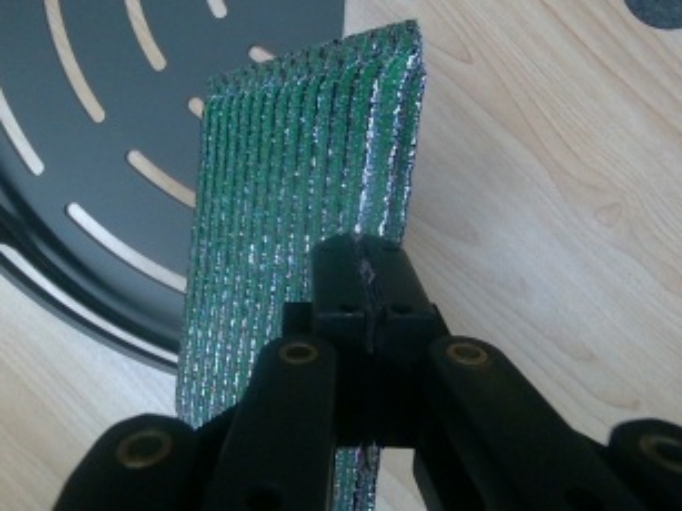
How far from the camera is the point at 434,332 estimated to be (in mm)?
80

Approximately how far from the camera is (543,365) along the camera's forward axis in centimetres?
24.9

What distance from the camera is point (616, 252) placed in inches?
9.96

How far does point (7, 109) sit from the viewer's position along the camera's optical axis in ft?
0.751

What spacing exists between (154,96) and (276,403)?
0.217m

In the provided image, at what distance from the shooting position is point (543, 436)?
57mm

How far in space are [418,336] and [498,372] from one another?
1.4 cm

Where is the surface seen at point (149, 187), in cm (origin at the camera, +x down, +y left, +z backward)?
(-3.4, 9.5, -23.4)

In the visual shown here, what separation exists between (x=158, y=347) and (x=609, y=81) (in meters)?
0.263

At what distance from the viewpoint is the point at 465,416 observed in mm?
62

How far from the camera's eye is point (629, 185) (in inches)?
9.99

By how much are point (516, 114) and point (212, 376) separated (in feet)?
0.635

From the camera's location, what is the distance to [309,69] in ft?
0.424

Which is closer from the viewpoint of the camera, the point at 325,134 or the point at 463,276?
the point at 325,134

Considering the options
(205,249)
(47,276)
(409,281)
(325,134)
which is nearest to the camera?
(409,281)

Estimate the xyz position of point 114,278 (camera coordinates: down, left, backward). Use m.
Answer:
(0.012, 0.113, -0.232)

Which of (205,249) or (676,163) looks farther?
(676,163)

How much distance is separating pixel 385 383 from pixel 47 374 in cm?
21.7

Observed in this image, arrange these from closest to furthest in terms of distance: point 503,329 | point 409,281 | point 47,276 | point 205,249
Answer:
point 409,281 < point 205,249 < point 47,276 < point 503,329

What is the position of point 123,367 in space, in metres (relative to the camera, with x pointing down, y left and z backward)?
(0.056, 0.109, -0.233)

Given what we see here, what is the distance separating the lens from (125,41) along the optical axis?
234 millimetres

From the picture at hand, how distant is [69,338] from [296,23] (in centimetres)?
19.5

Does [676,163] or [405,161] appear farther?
[676,163]
